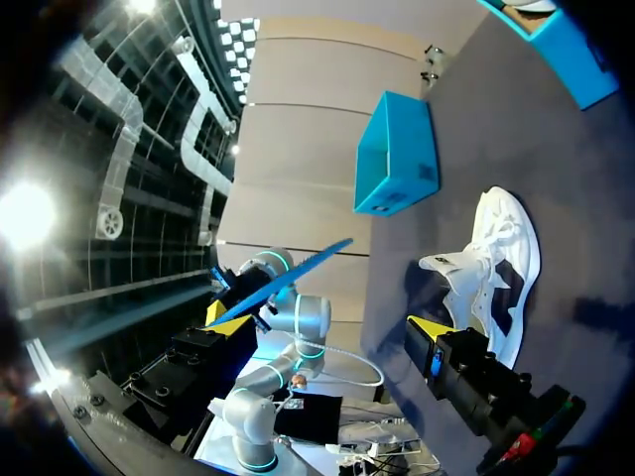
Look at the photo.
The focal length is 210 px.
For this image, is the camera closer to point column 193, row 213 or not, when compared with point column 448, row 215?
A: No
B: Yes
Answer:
A: No
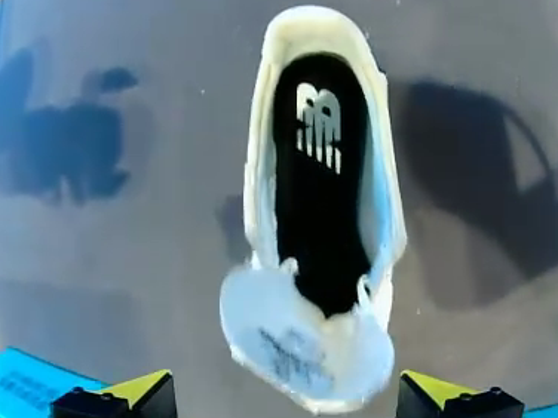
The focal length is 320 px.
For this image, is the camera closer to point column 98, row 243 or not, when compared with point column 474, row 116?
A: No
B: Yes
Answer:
A: No
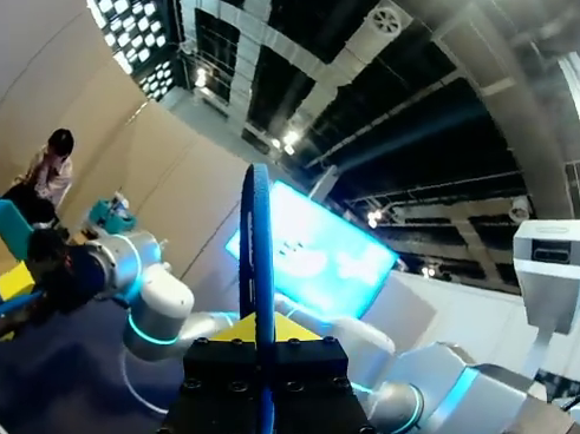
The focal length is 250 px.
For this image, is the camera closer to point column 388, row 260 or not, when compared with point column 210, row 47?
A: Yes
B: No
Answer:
A: Yes
